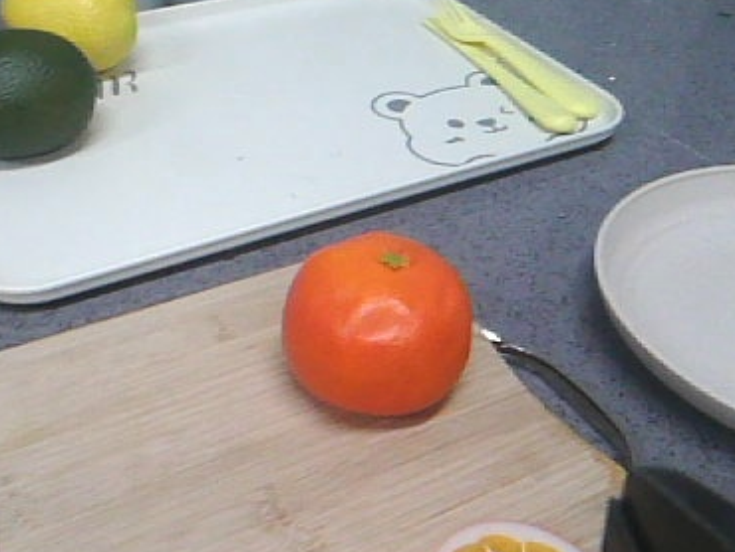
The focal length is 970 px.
Guess how far pixel (189, 96) is from the lens.
A: 0.589 m
B: 0.340 m
A
Is pixel (58, 155) set back farther from the camera than pixel (483, 34)?
A: Yes
B: No
B
Of pixel (86, 179) and pixel (430, 22), which has the smaller depth?
A: pixel (430, 22)
B: pixel (86, 179)
B
Depth-wise, which is further back, pixel (718, 233) or pixel (316, 543)?
A: pixel (316, 543)
B: pixel (718, 233)
B
Taking depth into account, what's the distance between pixel (483, 34) and pixel (189, 96)?
A: 0.134 m
B: 0.201 m
B
